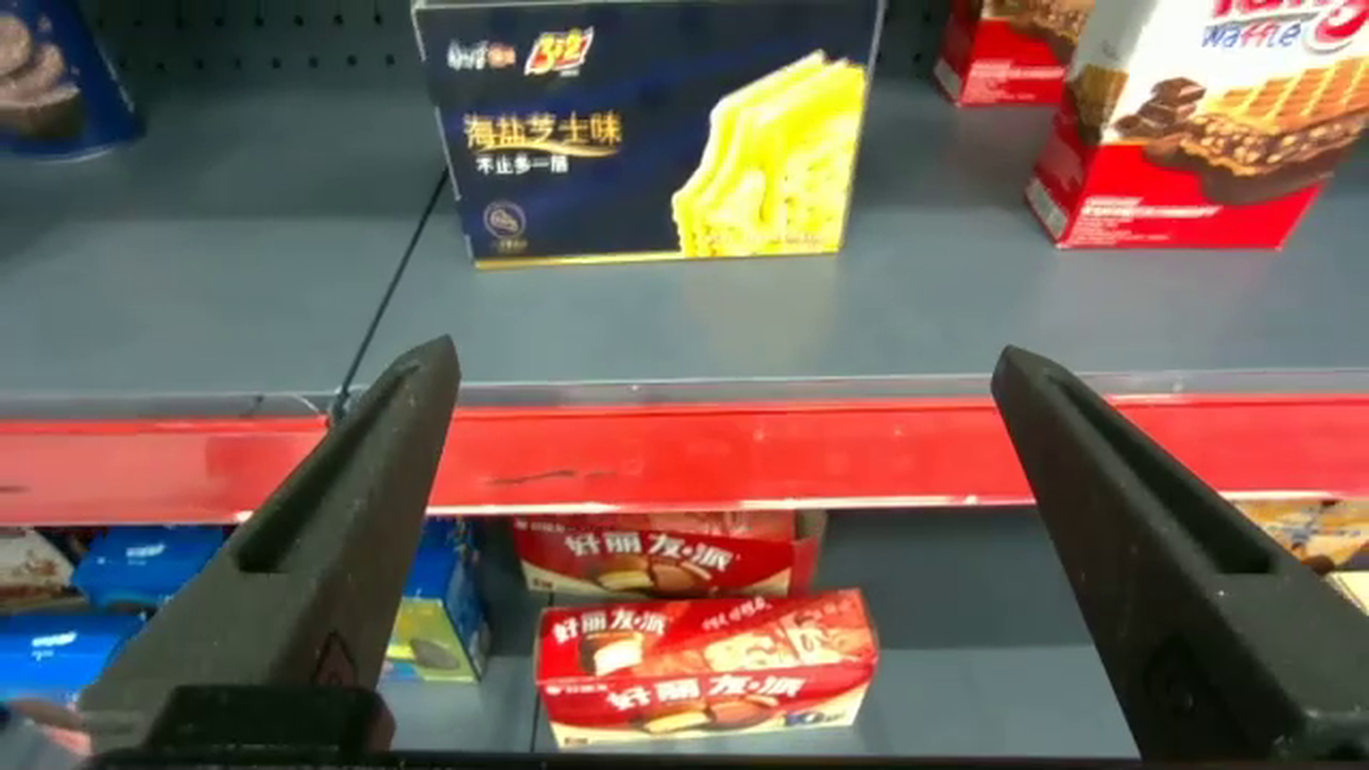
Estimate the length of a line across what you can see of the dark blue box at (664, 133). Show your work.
Real size ~ 16.6 cm
Endpoints: (439, 133), (860, 133)
Apparent size = 860 - 439 = 421 px
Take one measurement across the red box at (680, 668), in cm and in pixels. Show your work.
Real size ~ 24.5 cm
Endpoints: (535, 680), (878, 653)
Apparent size = sqrt((878 - 535)**2 + (680 - 653)**2) = 344 px
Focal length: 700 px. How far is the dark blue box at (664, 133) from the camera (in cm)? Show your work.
Distance = focal length * real size / apparent size = 700 * 16.6 / 421 = 27.6 cm
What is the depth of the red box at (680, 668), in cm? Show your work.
Distance = focal length * real size / apparent size = 700 * 24.5 / 344 = 49.9 cm
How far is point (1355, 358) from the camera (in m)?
0.252
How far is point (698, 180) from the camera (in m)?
0.287
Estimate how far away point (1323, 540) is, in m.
0.590
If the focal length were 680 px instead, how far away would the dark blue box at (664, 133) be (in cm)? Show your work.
Distance = focal length * real size / apparent size = 680 * 16.6 / 421 = 26.8 cm
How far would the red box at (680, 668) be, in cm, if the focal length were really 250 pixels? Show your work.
Distance = focal length * real size / apparent size = 250 * 24.5 / 344 = 17.8 cm
